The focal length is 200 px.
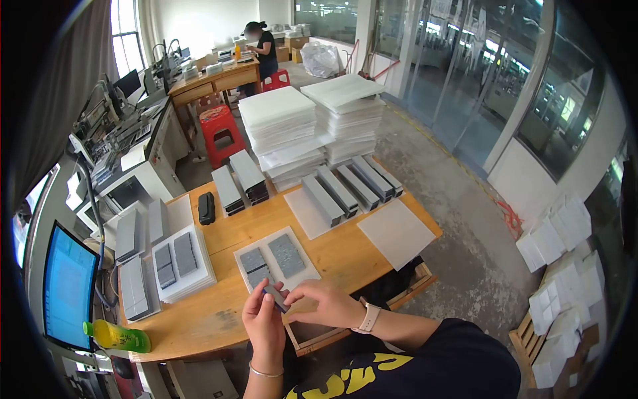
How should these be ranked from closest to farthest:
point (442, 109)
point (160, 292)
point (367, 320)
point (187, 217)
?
1. point (367, 320)
2. point (160, 292)
3. point (187, 217)
4. point (442, 109)

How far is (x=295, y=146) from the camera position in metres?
0.50

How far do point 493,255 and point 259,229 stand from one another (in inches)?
70.12

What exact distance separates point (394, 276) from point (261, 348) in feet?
1.36

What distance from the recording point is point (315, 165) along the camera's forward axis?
58.6 centimetres

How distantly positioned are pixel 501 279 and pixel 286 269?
167.2cm

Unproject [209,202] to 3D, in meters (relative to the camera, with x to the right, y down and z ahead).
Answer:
(-0.338, -0.012, 0.518)

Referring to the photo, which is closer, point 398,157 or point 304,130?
point 304,130

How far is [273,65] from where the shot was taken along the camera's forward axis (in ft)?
7.37

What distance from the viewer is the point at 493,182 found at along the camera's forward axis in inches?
65.86

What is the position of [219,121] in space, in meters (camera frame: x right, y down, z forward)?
(-0.972, -0.776, 1.542)

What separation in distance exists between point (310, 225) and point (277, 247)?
0.327ft

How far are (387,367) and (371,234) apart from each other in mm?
322

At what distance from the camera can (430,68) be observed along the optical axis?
1.95 metres

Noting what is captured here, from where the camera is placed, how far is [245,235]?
19.29 inches

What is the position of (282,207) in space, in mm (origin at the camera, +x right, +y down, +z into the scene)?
(-122, 0, 546)

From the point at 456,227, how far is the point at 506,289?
71.4 cm

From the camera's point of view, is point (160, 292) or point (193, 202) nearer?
point (160, 292)

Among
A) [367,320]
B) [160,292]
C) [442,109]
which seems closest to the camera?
[367,320]

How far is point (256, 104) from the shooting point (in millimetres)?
424

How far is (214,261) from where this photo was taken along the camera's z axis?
0.44 meters

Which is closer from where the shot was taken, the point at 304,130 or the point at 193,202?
the point at 304,130

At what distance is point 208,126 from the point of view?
56.20 inches
